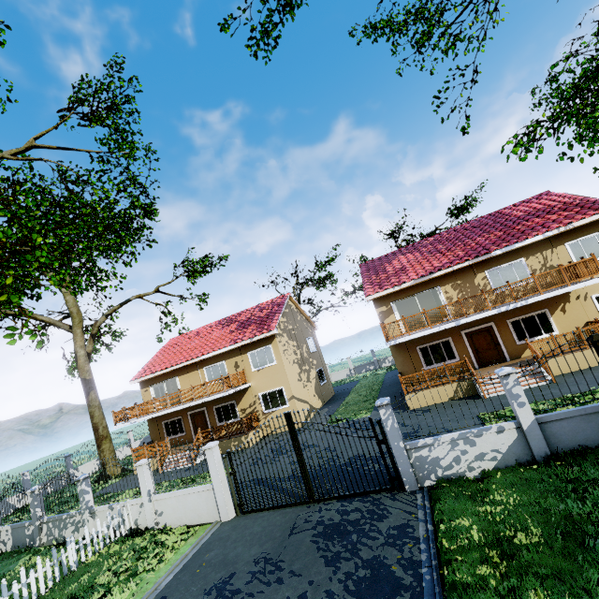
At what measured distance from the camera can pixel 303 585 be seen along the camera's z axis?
6227mm

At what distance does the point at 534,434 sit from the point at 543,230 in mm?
12992

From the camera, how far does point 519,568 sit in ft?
16.2

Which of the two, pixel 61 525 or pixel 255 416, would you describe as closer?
pixel 61 525

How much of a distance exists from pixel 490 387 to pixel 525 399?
770cm

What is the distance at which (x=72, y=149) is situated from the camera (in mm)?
14477

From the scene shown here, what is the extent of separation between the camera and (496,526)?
604cm

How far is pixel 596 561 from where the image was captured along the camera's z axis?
4.64m

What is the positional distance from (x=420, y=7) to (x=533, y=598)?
31737 mm

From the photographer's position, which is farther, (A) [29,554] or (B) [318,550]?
(A) [29,554]

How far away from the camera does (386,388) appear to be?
2381cm

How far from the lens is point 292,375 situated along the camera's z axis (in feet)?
70.8

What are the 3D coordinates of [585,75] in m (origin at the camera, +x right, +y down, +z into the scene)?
(22.64, -17.75, 23.72)

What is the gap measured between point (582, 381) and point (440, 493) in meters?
9.56

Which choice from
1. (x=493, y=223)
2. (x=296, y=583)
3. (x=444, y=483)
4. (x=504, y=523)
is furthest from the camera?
(x=493, y=223)

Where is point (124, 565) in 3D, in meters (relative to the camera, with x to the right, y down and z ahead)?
(-5.30, 8.09, 9.10)

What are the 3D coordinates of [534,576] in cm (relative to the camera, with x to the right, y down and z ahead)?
(382, 449, 486)

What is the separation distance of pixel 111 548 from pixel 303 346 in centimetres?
1755

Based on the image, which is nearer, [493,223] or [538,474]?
[538,474]

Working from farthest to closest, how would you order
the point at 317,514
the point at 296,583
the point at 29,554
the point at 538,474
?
the point at 29,554 → the point at 317,514 → the point at 538,474 → the point at 296,583

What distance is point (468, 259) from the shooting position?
1711cm

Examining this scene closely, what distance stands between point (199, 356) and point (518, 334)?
20590 millimetres

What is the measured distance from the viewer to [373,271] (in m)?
21.6
